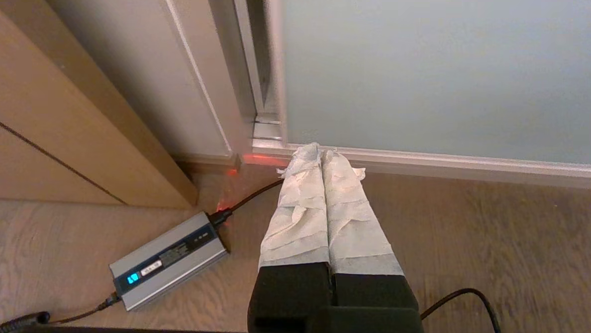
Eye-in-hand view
The sliding wardrobe door seen at (441, 66) lies at roughly 19.3 inches from the camera.
A straight line from the grey power adapter seen at (167, 260) to the sliding wardrobe door seen at (441, 66) would be 23.6 inches long.
The depth at the spot at pixel (421, 223) is 28.5 inches.
From the viewpoint of this photo, the spot at pixel (9, 108) is 14.6 inches away.
The spot at pixel (188, 4) lies at a distance from the spot at pixel (421, 223) of about 24.5 inches.
Seen from the camera, of the spot at pixel (188, 4) and the spot at pixel (430, 292) the further one is the spot at pixel (430, 292).
The estimated depth of the spot at pixel (86, 221) from the camera is 27.8 inches.
